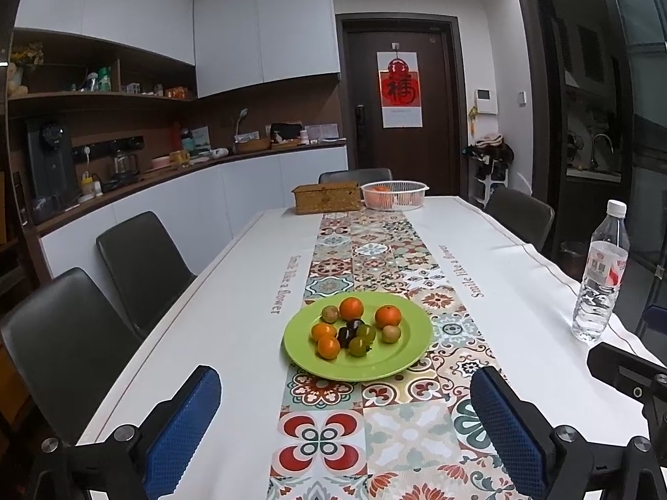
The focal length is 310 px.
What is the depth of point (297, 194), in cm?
115.6
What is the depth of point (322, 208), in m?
1.169
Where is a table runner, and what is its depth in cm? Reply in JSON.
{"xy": [392, 490], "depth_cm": 24.4}
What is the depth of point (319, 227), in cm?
101.7
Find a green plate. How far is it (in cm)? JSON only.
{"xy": [384, 360], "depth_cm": 40.9}
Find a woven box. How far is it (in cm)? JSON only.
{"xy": [342, 196], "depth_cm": 115.0}
